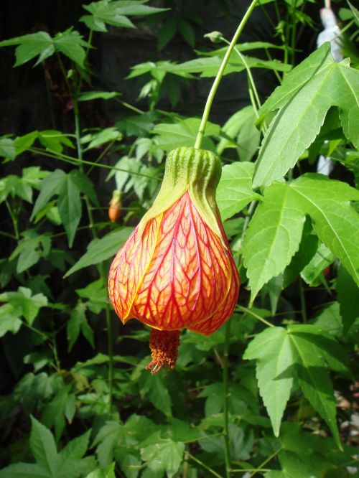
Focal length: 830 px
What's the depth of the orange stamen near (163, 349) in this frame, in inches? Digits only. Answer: 8.9
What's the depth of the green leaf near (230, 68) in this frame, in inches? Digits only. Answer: 12.2
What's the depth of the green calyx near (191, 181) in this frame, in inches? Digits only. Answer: 9.1
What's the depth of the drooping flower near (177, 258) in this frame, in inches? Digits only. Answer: 8.4
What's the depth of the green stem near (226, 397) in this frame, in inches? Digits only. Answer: 11.7
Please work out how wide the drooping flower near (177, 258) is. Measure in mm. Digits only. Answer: 30
